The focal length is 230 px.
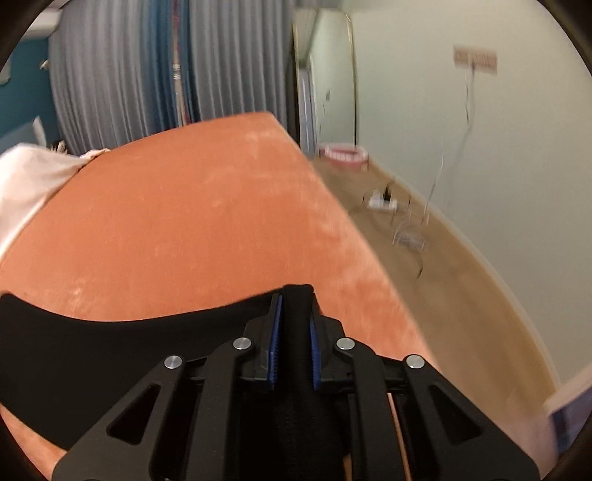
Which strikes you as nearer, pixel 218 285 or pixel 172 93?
pixel 218 285

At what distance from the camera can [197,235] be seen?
29.2cm

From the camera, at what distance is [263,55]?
127.3cm

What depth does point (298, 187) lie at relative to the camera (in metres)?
0.386

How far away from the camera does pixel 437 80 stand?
0.731 meters

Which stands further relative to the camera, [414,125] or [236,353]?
[414,125]

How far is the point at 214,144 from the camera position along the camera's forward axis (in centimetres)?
65.4

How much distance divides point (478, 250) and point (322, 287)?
0.981m

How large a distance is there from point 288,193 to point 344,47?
1934 millimetres

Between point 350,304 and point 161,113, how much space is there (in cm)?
192.1

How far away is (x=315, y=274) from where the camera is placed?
0.773 feet

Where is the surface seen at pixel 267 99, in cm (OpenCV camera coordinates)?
(-21.5, -108.2, 149.9)

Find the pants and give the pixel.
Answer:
[111,355]

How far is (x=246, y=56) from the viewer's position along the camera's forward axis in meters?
1.252

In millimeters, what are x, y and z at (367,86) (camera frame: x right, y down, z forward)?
(518, -1116, 1322)

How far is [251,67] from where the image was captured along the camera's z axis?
1.317 meters

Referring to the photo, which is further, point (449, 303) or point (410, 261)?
point (410, 261)

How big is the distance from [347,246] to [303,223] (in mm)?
69
